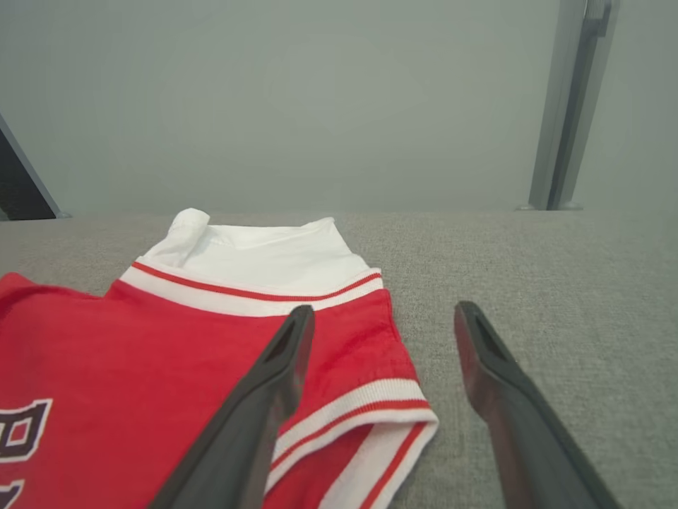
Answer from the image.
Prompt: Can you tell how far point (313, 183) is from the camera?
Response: 60.5 centimetres

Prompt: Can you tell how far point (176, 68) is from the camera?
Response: 56.2 centimetres

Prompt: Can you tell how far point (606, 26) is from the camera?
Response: 40.1 centimetres

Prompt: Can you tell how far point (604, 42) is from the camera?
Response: 40.8 centimetres

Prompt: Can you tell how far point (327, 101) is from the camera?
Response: 53.0 centimetres

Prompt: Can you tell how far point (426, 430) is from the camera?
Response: 11.6 centimetres

